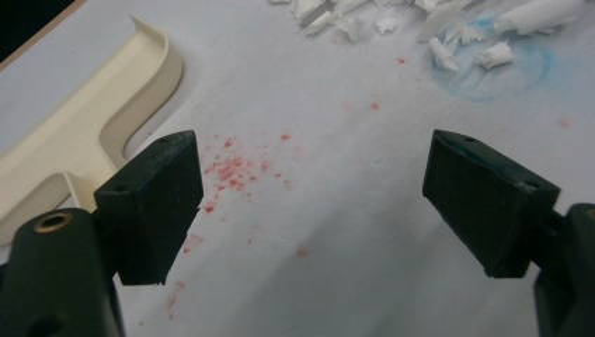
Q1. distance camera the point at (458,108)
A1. 12.9 cm

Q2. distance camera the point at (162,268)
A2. 7.9 cm

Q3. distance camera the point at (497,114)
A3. 12.3 cm

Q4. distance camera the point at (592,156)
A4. 10.5 cm

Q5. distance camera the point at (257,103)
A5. 17.0 cm

